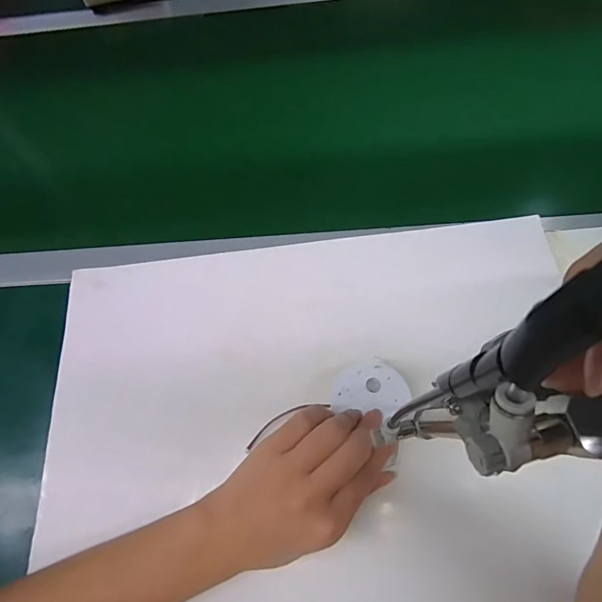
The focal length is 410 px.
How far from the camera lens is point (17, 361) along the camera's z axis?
0.393 m

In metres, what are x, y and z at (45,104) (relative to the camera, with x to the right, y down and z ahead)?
(-0.628, -0.483, 0.950)

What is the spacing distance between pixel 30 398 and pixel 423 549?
0.367 meters

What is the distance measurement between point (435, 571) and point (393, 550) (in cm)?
3.2

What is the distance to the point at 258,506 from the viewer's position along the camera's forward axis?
0.925 feet

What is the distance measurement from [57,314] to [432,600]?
16.18 inches

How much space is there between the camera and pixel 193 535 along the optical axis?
28.9 cm

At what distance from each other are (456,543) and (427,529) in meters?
0.022

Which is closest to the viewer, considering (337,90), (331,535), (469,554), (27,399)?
(331,535)

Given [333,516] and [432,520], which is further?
[432,520]

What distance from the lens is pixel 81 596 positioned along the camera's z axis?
10.75 inches

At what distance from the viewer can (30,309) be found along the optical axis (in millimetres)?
410

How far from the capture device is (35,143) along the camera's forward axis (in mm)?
982

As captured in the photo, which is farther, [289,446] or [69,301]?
[69,301]

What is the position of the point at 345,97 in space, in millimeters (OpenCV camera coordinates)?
(80, -378, 740)

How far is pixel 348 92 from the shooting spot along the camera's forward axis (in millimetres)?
733

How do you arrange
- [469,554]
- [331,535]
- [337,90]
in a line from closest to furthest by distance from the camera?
[331,535] → [469,554] → [337,90]

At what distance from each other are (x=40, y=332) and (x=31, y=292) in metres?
0.047

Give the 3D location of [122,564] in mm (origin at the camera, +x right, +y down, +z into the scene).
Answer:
(-123, 180, 286)

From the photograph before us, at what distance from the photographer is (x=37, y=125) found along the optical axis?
96.3 centimetres

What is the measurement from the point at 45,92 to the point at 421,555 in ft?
3.827

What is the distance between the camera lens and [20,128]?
0.931 meters

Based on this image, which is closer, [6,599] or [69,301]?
[6,599]
